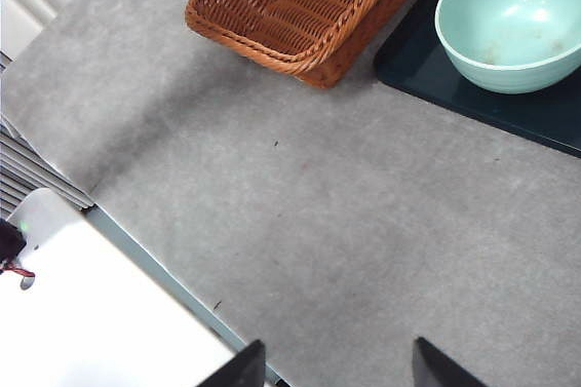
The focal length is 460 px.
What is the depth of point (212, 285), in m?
0.393
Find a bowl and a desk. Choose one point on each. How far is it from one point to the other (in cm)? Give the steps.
Bowl: at (524, 40), depth ~ 37.8 cm
Desk: at (359, 224), depth ~ 36.8 cm
Gap in the image plane ~ 20.1 cm
Depth gap = 37.8 - 36.8 = 1.0 cm
Total distance = sqrt(gap in the image plane**2 + depth gap**2) = sqrt(20.1**2 + 1.0**2) = 20.1 cm
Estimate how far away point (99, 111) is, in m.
0.548
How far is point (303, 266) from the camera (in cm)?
37.0
